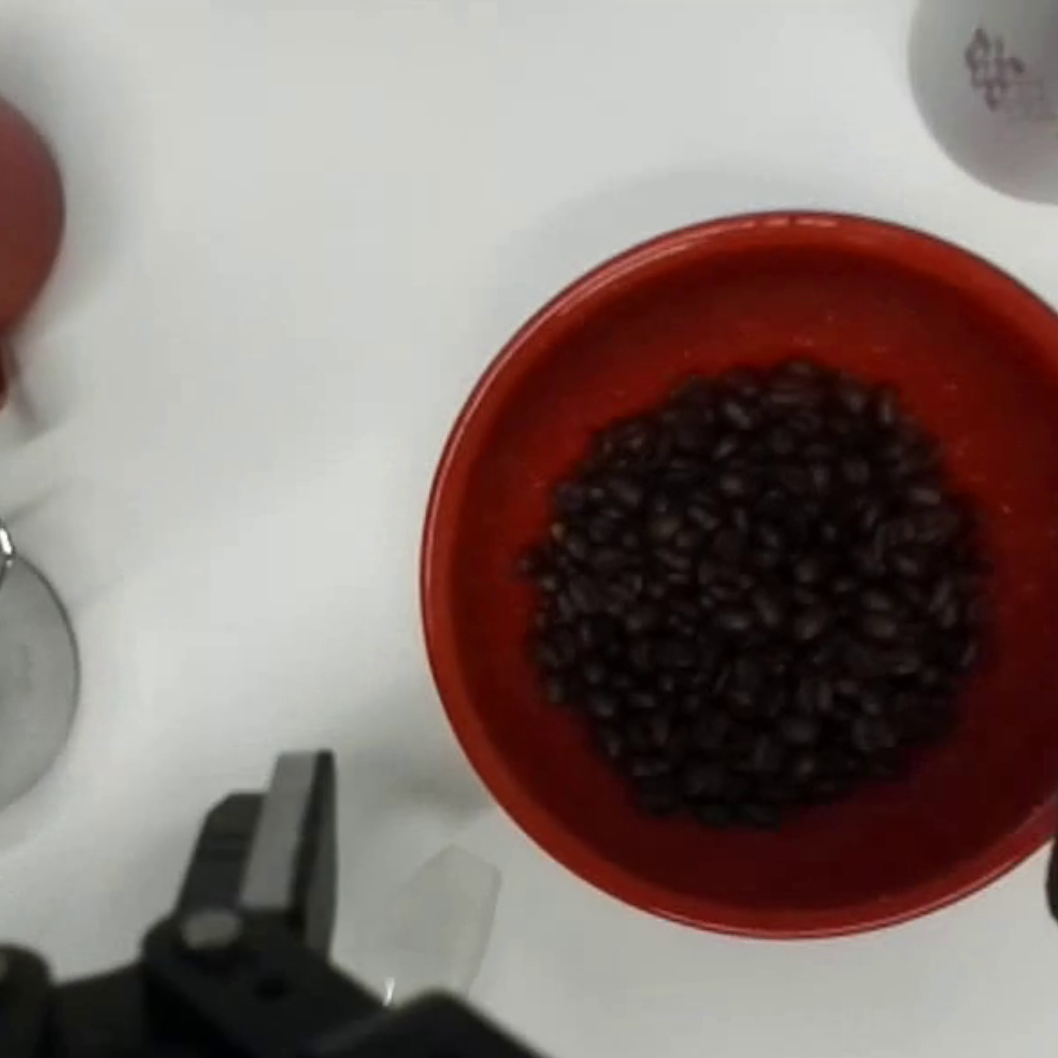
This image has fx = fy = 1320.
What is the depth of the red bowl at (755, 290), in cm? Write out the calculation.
True size ≈ 16.3 cm
Edge pixels: (562, 860), (1021, 287)
Size in the image = √((1021 - 562)² + (860 - 287)²) = 734 px
Distance = focal length · true size / size in the image = 1320 · 16.3 / 734 = 29.3 cm
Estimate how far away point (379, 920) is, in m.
0.381
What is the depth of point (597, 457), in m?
0.342
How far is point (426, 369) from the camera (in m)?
0.369
